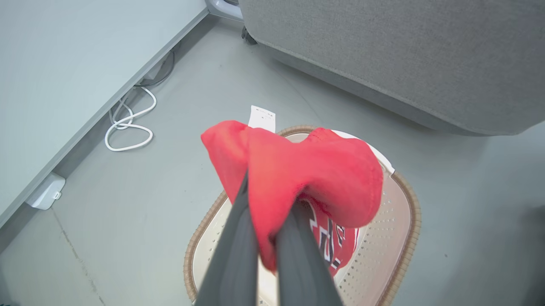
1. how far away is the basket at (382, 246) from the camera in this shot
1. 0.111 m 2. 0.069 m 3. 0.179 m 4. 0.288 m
4
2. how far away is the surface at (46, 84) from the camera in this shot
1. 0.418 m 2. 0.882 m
1
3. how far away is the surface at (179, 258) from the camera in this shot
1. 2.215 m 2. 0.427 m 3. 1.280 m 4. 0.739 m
2
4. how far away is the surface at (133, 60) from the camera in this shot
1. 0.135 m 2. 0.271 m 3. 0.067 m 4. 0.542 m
4
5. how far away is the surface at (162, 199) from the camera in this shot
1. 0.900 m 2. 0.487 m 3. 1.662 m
2
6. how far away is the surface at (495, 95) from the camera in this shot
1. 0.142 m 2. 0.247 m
2
